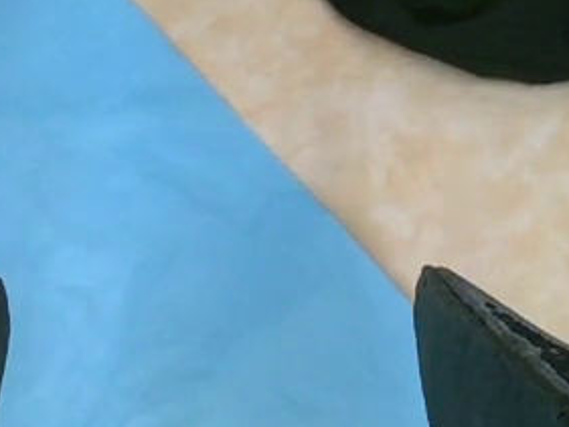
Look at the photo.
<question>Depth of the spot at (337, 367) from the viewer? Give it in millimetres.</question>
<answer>416mm</answer>
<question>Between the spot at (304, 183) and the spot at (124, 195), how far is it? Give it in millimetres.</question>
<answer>104mm</answer>
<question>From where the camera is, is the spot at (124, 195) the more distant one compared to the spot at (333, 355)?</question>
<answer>yep</answer>
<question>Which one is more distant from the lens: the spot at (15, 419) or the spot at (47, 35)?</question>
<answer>the spot at (47, 35)</answer>
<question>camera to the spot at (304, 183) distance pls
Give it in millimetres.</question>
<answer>466mm</answer>
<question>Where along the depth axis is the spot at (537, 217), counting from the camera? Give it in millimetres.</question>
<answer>424mm</answer>
